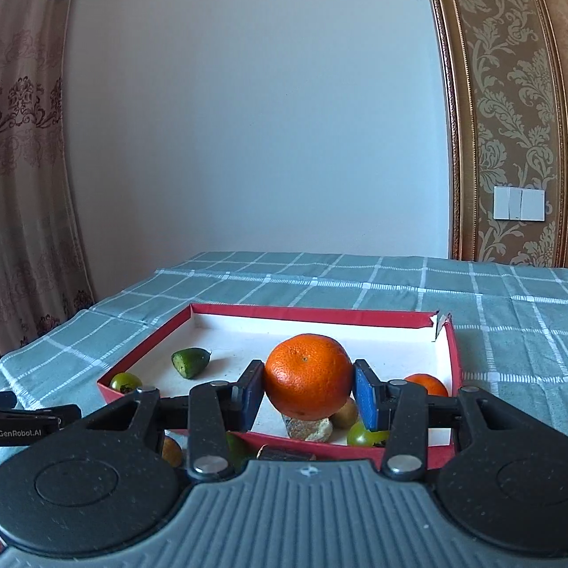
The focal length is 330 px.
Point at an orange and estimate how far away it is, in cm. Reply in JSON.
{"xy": [307, 379], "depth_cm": 11.6}
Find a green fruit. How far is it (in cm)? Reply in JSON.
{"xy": [190, 363], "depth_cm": 31.1}
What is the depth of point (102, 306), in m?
0.528
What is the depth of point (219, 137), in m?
0.855
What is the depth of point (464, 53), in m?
0.619
